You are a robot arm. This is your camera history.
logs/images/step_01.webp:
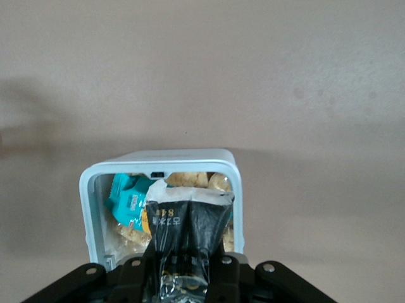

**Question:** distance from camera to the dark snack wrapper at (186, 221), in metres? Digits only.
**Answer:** 0.121

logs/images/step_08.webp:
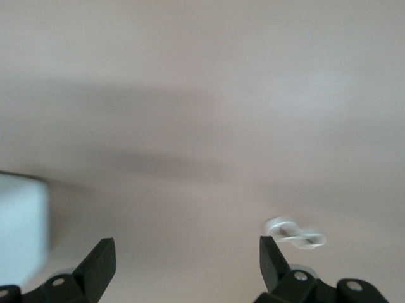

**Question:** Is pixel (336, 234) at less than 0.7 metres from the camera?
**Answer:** yep

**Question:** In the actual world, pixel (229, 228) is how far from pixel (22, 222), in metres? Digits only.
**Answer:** 0.266

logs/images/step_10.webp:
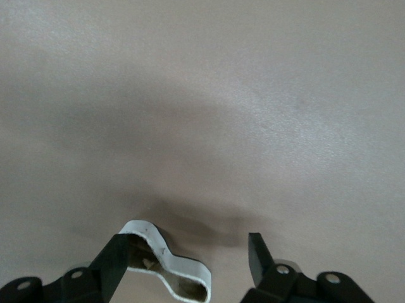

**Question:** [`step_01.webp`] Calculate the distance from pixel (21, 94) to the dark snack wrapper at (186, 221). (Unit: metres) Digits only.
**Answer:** 0.357

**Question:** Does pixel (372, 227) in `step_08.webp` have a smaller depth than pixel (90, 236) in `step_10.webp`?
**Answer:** nope

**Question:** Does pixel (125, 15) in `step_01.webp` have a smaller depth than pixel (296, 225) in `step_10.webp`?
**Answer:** nope

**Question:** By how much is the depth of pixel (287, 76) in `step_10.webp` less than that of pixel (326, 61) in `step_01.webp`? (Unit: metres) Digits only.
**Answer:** 0.149

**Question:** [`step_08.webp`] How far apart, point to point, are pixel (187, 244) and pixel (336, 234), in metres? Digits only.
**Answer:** 0.216

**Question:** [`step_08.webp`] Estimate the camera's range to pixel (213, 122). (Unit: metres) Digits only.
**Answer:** 0.317

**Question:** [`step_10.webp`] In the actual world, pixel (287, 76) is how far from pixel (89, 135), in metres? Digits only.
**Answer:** 0.129

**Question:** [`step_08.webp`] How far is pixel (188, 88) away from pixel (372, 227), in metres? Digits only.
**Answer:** 0.319

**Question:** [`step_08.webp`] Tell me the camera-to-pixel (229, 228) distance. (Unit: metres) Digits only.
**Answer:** 0.352

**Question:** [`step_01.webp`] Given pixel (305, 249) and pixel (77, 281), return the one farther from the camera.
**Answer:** pixel (305, 249)

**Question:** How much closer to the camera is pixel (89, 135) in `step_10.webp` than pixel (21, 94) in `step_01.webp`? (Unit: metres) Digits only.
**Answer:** 0.191

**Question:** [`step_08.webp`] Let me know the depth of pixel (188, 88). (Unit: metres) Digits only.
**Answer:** 0.308

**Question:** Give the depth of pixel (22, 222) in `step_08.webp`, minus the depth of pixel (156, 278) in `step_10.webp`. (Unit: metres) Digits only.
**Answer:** 0.129

